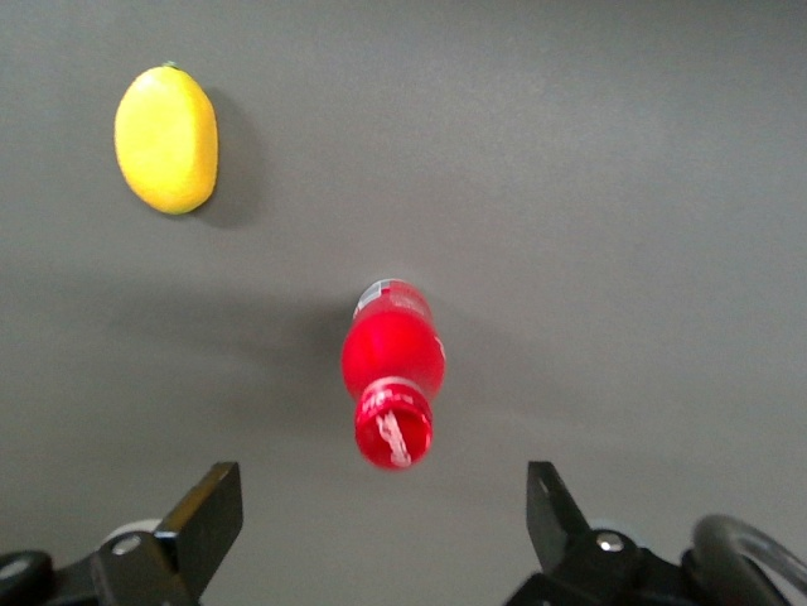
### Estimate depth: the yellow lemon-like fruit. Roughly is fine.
269 mm

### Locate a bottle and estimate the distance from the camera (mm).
x=392, y=370, 196 mm

